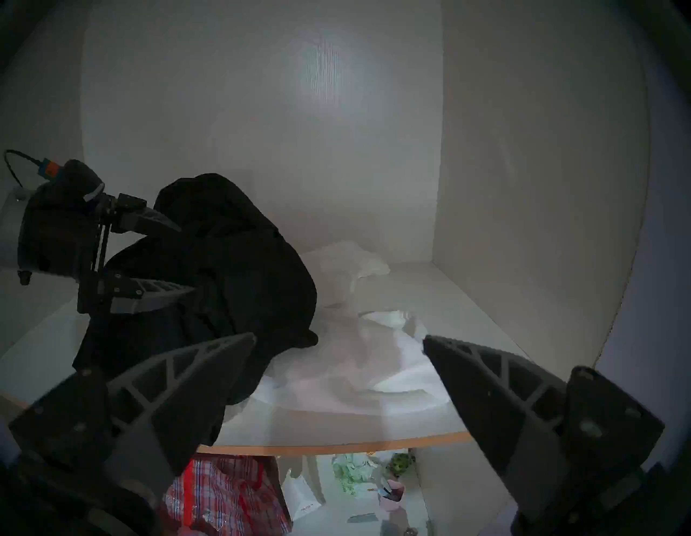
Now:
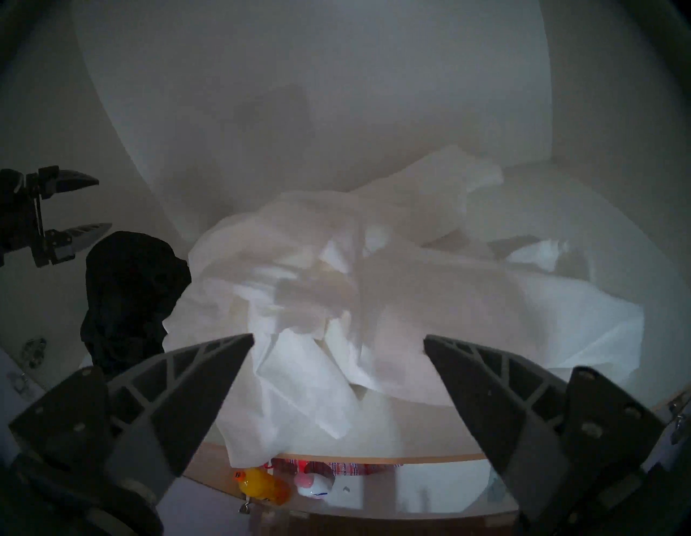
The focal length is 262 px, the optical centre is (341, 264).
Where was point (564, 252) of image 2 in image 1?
[406, 319]
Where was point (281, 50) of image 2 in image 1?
[243, 143]
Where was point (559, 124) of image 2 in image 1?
[438, 237]
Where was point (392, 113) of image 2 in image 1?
[316, 210]
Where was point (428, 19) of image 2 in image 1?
[353, 148]
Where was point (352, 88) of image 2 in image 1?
[289, 185]
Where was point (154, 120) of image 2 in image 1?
[123, 162]
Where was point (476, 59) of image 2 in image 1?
[382, 183]
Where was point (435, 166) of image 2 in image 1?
[336, 253]
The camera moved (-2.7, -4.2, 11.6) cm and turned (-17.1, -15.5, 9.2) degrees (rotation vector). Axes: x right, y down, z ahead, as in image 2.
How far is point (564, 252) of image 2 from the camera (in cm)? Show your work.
Same point in image 1: (406, 319)
Lens distortion: too large to triangulate
Depth ≈ 25.0 cm
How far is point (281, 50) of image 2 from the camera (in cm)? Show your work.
Same point in image 1: (243, 143)
Lens distortion: too large to triangulate
Depth ≈ 43.5 cm
